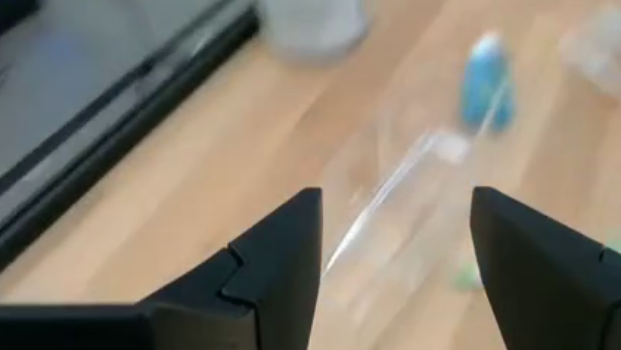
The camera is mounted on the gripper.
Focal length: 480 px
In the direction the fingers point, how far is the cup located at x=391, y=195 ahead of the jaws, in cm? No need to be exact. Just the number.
22
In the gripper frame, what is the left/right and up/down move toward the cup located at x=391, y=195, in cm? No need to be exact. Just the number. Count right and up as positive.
[2, -12]
